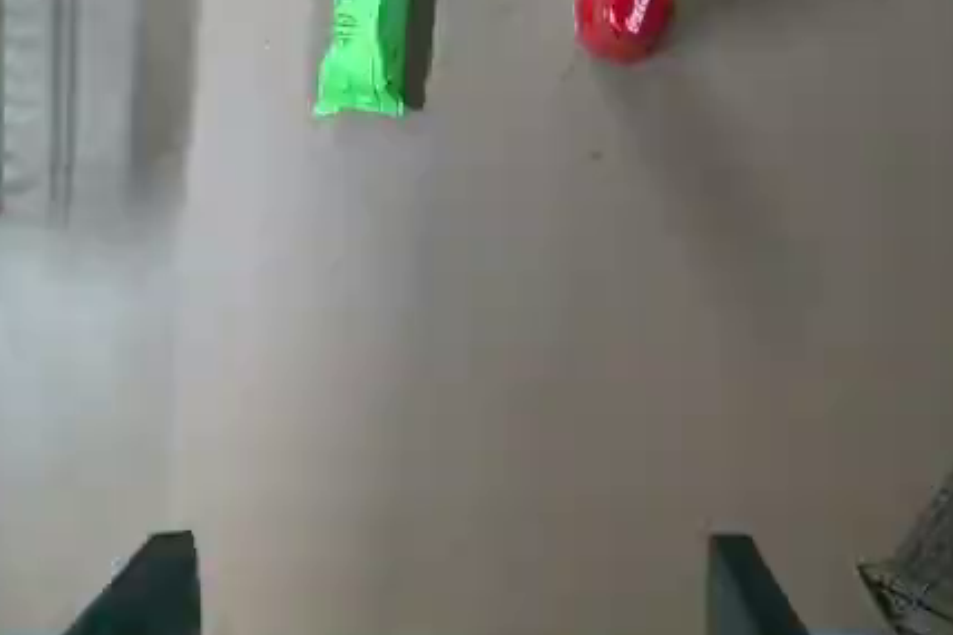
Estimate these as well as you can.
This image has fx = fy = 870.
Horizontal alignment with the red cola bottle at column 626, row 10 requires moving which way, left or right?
right
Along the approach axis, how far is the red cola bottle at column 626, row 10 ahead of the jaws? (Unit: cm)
roughly 22.2 cm
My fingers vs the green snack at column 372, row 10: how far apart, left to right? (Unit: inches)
left by 2.8 in
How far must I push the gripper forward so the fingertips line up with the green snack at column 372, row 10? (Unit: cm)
roughly 37.2 cm
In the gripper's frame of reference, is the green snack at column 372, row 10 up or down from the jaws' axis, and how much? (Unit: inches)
up by 5.8 in
